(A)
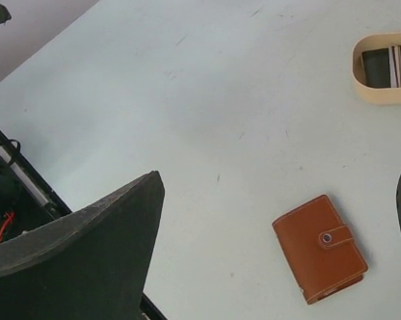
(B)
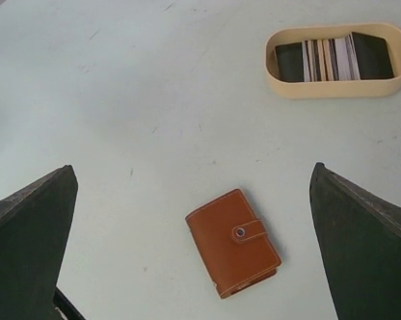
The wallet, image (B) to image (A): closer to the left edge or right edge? right edge
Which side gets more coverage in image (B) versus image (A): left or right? right
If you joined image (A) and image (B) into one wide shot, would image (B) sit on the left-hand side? no
